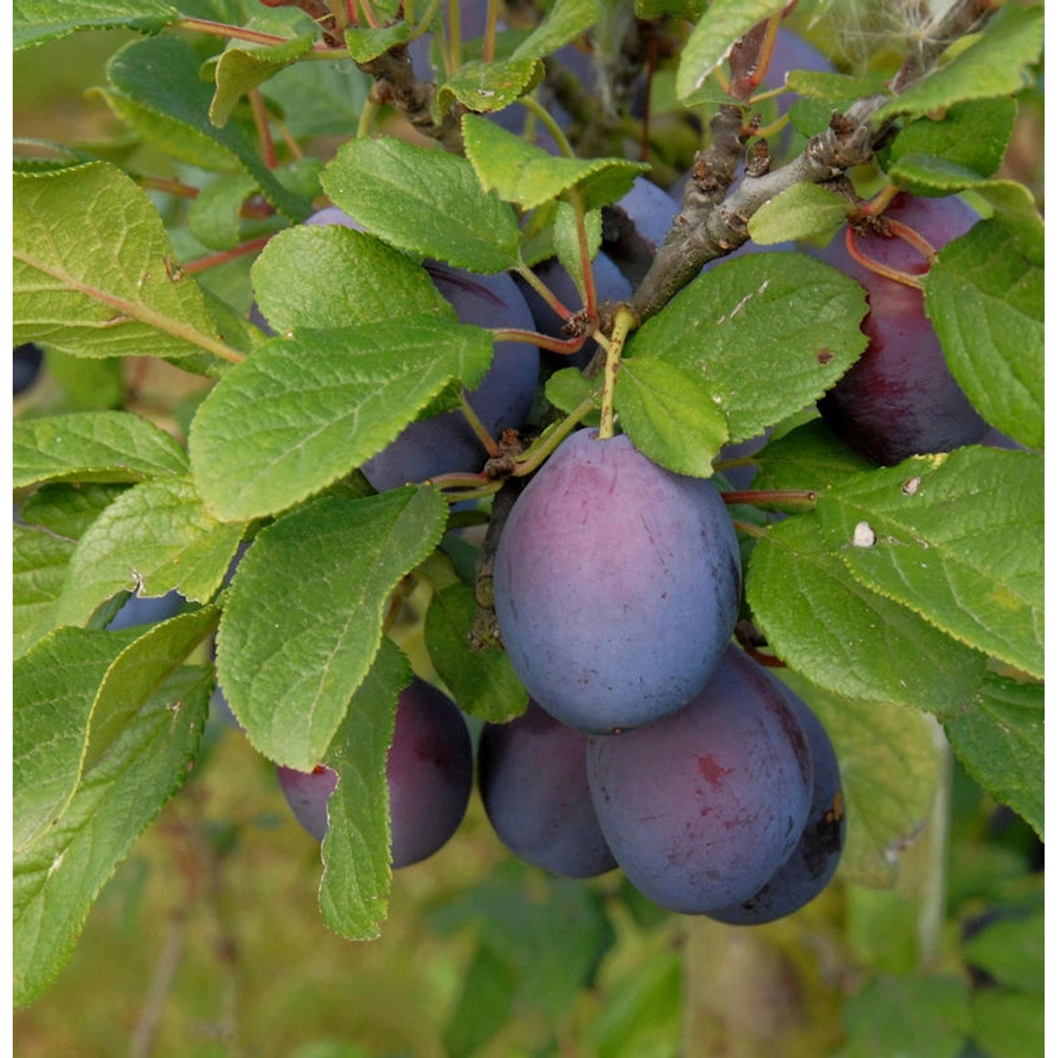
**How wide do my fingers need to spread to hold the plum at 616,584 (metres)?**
0.038 metres

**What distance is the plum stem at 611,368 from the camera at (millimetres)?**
284 millimetres

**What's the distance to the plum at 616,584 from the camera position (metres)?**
0.274 metres

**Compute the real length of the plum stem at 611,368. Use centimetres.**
2.1 centimetres

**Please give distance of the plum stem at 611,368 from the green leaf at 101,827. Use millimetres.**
116 millimetres

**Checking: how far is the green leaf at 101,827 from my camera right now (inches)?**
12.1 inches

